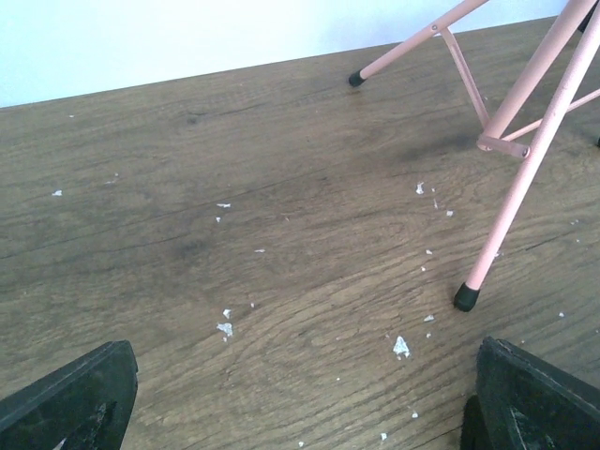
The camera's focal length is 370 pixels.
The depth gap between the surface at (35,418) and the farther surface at (508,117) is 342mm.
The surface at (453,412) is at a depth of 316mm.
Measured from the camera, the surface at (114,358) is 85mm away.
The distance between the lens and the surface at (88,396) is 75mm.
The surface at (325,274) is at a depth of 378mm.
